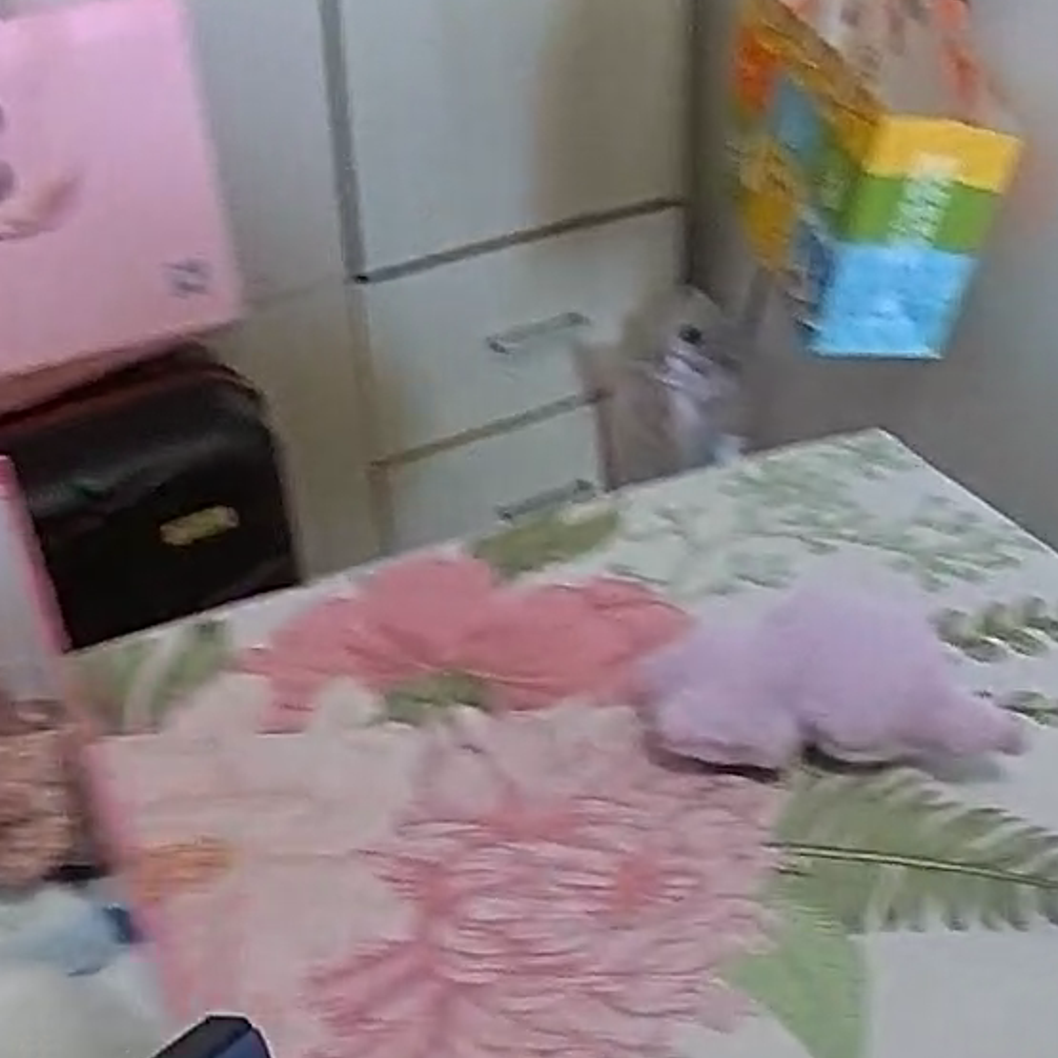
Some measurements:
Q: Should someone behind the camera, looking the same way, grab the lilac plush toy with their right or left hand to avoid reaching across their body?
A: Right
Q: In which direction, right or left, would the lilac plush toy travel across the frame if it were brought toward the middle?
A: Left
